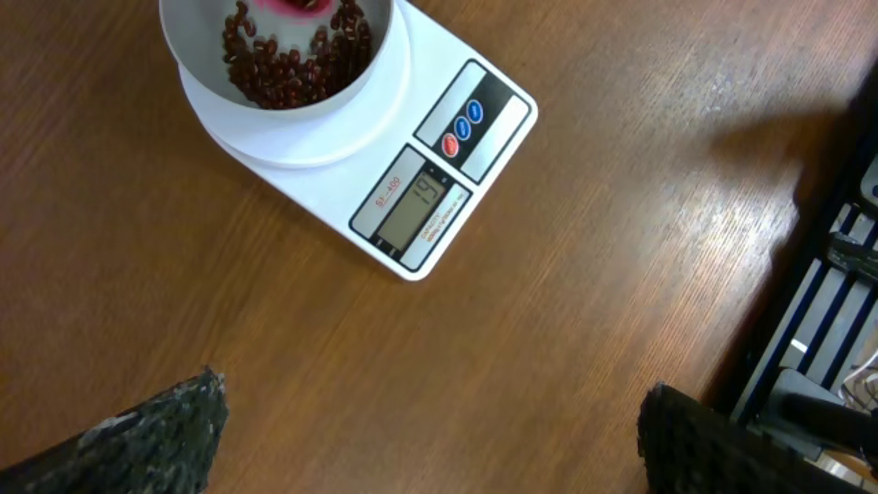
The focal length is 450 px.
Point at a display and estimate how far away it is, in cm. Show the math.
Location: (419, 201)
Edge pixels: (389, 242), (434, 180)
Size in the image = √((434 − 389)² + (242 − 180)²) = 77 px
Actual size ≈ 5.1 cm
Distance from the camera = focal length × actual size ÷ size in the image = 450 × 5.1 ÷ 77 = 29.8 cm
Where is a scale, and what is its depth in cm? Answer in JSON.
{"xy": [388, 165], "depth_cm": 29.3}
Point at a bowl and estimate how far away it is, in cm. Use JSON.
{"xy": [291, 33], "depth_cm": 27.3}
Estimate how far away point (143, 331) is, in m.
0.298
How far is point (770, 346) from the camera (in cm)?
30.6
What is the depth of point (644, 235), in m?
0.326
